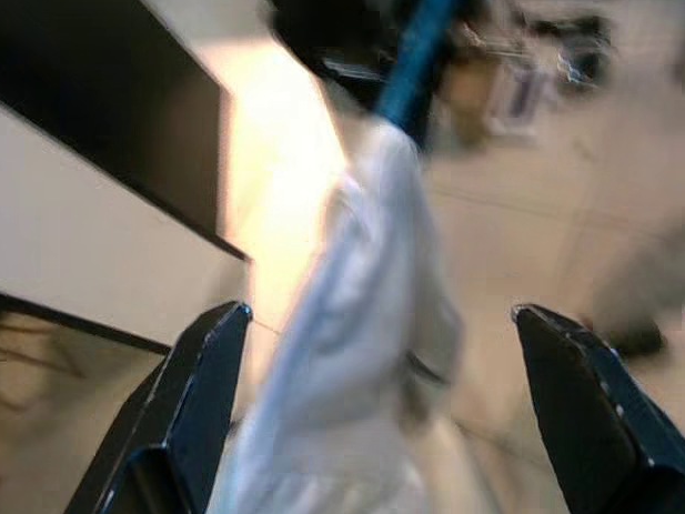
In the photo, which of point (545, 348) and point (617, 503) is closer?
point (617, 503)

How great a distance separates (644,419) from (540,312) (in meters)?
0.045

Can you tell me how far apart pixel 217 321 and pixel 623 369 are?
8.0 centimetres

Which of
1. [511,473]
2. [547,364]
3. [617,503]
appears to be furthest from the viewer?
[511,473]

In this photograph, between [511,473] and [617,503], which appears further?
[511,473]

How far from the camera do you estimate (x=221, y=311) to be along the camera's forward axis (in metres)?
0.107

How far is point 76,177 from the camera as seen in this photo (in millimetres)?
915

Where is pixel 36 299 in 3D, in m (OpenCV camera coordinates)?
(-0.610, 0.084, 0.902)

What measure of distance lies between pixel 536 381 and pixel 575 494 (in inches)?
0.98

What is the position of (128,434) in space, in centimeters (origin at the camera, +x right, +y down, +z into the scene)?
(-3.2, 2.6, 6.7)

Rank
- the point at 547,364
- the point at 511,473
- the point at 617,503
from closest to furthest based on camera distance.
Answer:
the point at 617,503, the point at 547,364, the point at 511,473

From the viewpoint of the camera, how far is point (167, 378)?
0.252ft

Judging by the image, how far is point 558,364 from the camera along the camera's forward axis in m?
0.090

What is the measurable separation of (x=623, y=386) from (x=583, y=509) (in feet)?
0.082

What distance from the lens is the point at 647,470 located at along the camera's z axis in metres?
0.064

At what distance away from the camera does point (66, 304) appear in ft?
3.057

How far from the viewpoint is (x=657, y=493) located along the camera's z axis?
2.52 inches

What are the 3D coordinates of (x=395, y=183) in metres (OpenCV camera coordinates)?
(0.017, -0.024, 0.147)

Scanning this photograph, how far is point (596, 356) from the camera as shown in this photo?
8.1 cm

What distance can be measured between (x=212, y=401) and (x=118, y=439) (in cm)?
1.8

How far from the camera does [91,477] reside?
63 mm

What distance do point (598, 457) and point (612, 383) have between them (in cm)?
1.3
